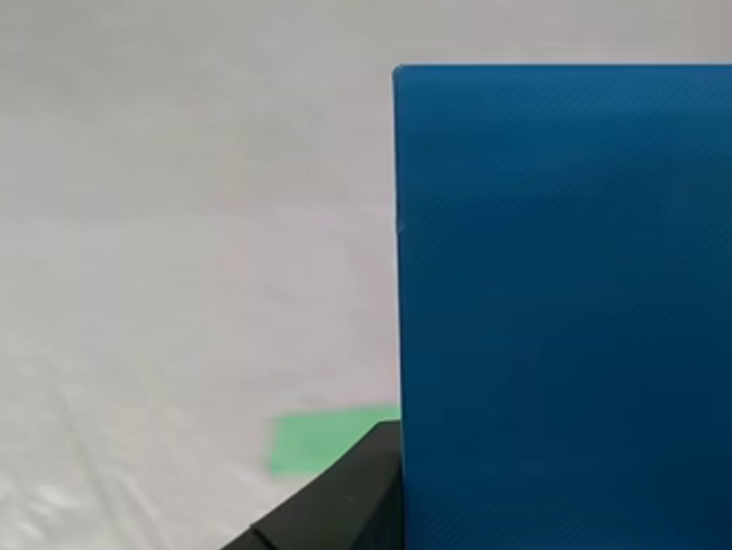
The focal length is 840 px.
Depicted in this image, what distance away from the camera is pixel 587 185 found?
8.1 centimetres

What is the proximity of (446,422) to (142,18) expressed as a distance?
223 millimetres

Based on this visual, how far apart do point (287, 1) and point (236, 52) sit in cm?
2.2

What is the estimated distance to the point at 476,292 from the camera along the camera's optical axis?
8.5 cm

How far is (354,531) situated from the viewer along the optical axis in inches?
2.87

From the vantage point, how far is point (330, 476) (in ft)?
0.286

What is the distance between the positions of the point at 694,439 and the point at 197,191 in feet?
0.690

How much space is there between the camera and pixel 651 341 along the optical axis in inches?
3.22

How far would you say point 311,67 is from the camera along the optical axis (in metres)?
0.267

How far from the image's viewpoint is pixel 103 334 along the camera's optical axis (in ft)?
0.892

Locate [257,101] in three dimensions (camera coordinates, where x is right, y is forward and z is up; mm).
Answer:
(-32, 269, 53)

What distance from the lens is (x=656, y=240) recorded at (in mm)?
81

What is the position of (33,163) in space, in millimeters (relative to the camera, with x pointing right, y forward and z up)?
(-101, 276, 34)

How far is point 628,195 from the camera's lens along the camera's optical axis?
0.081m

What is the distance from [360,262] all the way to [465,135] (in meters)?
0.180

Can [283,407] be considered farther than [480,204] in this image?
Yes

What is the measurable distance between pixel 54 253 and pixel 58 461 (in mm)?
64

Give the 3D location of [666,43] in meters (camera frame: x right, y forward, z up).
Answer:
(0.094, 0.255, 0.073)

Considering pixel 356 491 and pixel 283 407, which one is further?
pixel 283 407

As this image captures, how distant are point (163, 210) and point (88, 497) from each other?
3.62 inches

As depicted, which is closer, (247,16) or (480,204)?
(480,204)
